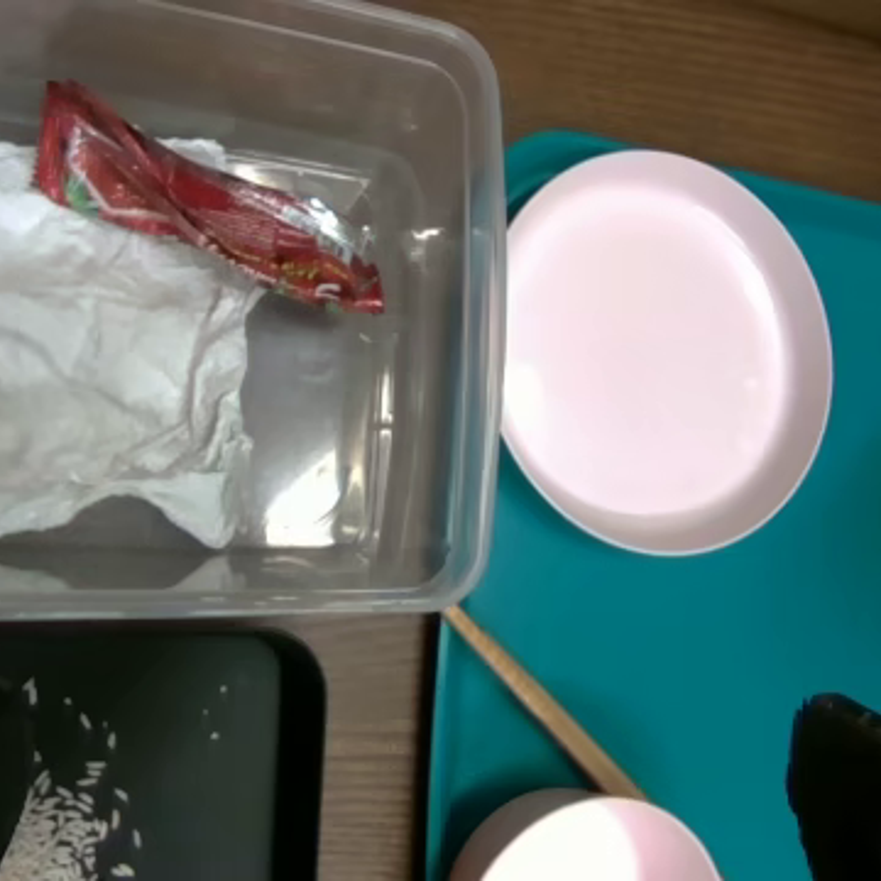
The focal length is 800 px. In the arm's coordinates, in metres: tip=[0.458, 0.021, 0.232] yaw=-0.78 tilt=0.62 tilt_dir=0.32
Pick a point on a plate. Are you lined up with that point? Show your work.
Plate: pixel (669, 378)
Where the gripper would land, going straight down: (247, 594)
Offset right in the picture ≈ 0.205 m
Offset up in the picture ≈ 0.093 m
Picture right, in the arm's axes = (cos(yaw), sin(yaw)) = (cos(-0.78), sin(-0.78)) = (0.711, -0.703)
Picture up, in the arm's axes = (-sin(yaw), cos(yaw)) = (0.703, 0.711)
Move = offset right * picture right + offset up * picture up = 0.205 * (0.711, -0.703) + 0.093 * (0.703, 0.711) = (0.211, -0.078) m
New position = tip + move = (0.458, 0.021) + (0.211, -0.078) = (0.669, -0.057) m
Length of the move = sqrt(0.211^2 + (-0.078)^2) = 0.225 m
Lined up (within 0.02 m)? 0.225 >= 0.02, so no
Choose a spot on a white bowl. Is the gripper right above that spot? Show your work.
White bowl: pixel (576, 830)
Where the gripper would land, going straight down: (247, 594)
Offset right in the picture ≈ 0.139 m
Offset up in the picture ≈ -0.102 m
Picture right, in the arm's axes = (cos(yaw), sin(yaw)) = (cos(-0.78), sin(-0.78)) = (0.711, -0.703)
Picture up, in the arm's axes = (-sin(yaw), cos(yaw)) = (0.703, 0.711)
Move = offset right * picture right + offset up * picture up = 0.139 * (0.711, -0.703) + (-0.102) * (0.703, 0.711) = (0.027, -0.170) m
New position = tip + move = (0.458, 0.021) + (0.027, -0.170) = (0.485, -0.149) m
Length of the move = sqrt(0.027^2 + (-0.170)^2) = 0.172 m
Lined up (within 0.02 m)? 0.172 >= 0.02, so no
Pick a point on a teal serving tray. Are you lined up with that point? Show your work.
Teal serving tray: pixel (686, 647)
Where the gripper would land, going straight down: (247, 594)
Offset right in the picture ≈ 0.214 m
Offset up in the picture ≈ -0.036 m
Picture right, in the arm's axes = (cos(yaw), sin(yaw)) = (cos(-0.78), sin(-0.78)) = (0.711, -0.703)
Picture up, in the arm's axes = (-sin(yaw), cos(yaw)) = (0.703, 0.711)
Move = offset right * picture right + offset up * picture up = 0.214 * (0.711, -0.703) + (-0.036) * (0.703, 0.711) = (0.127, -0.176) m
New position = tip + move = (0.458, 0.021) + (0.127, -0.176) = (0.585, -0.155) m
Length of the move = sqrt(0.127^2 + (-0.176)^2) = 0.217 m
Lined up (within 0.02 m)? 0.217 >= 0.02, so no
